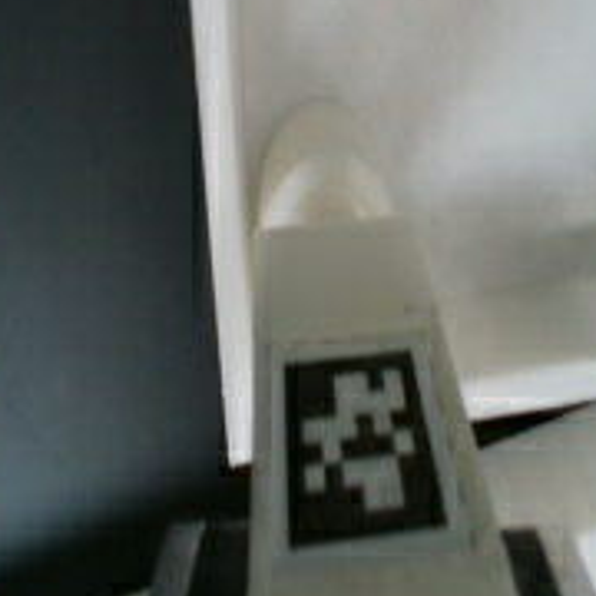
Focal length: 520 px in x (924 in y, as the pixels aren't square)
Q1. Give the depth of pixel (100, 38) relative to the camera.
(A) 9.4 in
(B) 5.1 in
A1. (B) 5.1 in

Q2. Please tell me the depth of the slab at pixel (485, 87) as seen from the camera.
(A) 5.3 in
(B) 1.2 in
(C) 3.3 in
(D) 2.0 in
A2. (A) 5.3 in

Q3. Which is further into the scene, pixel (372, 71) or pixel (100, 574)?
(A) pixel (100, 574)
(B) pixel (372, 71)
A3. (A) pixel (100, 574)

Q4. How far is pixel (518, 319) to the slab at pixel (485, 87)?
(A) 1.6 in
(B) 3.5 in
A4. (A) 1.6 in

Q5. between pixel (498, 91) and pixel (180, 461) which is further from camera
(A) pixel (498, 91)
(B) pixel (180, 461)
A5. (B) pixel (180, 461)

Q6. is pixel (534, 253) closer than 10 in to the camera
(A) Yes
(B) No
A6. (A) Yes

